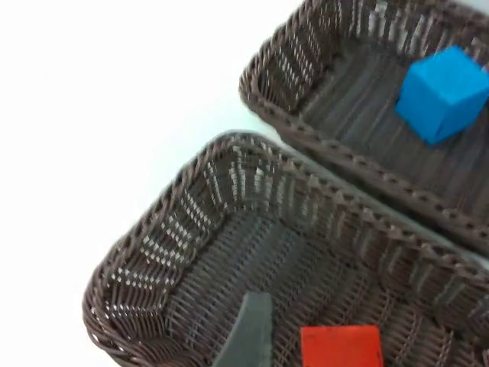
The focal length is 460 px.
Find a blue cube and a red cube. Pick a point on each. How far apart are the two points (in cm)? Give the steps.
Blue cube: pixel (443, 92), depth: about 36.5 cm
Red cube: pixel (340, 348), depth: about 29.6 cm
Offset in the image plane: about 20.1 cm
Depth offset = 36.5 - 29.6 = 6.9 cm
Total distance = sqrt(offset in the image plane^2 + depth offset^2) = sqrt(20.1^2 + 6.9^2) = 21.3 cm
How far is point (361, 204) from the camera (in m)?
0.339
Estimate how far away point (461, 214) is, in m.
0.324
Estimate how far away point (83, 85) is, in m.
0.487
